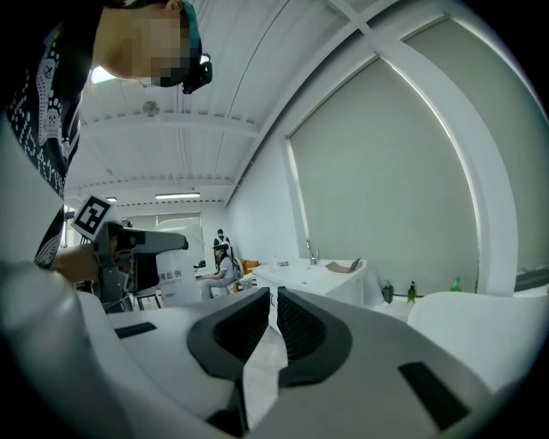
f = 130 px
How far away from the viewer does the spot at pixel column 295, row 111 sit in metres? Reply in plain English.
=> The spot at pixel column 295, row 111 sits 1.39 m from the camera.
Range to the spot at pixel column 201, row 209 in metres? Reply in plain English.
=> The range from the camera to the spot at pixel column 201, row 209 is 4.36 m.
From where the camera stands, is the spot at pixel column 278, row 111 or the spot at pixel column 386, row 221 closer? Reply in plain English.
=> Checking the spot at pixel column 278, row 111 against the spot at pixel column 386, row 221, the one with less depth is the spot at pixel column 386, row 221.
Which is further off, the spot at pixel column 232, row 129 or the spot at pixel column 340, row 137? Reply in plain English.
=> Of the spot at pixel column 232, row 129 and the spot at pixel column 340, row 137, the one farther from the camera is the spot at pixel column 232, row 129.
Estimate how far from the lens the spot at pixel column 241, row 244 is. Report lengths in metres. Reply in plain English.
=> The spot at pixel column 241, row 244 lies at roughly 3.40 m from the camera.
